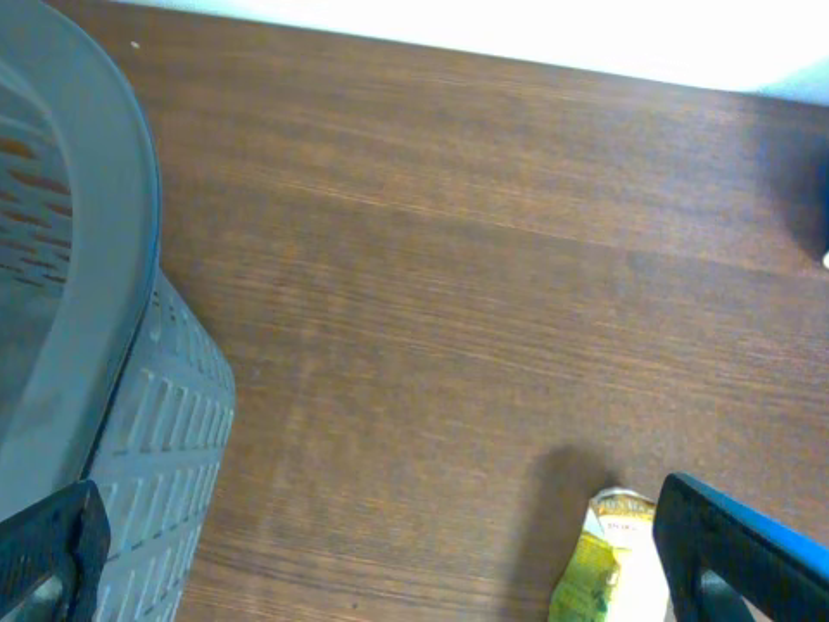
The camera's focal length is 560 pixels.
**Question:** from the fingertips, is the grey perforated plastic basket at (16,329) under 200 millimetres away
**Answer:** no

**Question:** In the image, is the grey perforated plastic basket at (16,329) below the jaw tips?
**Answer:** no

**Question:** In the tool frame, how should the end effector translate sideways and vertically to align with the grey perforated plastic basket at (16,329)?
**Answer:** left by 254 millimetres, down by 106 millimetres

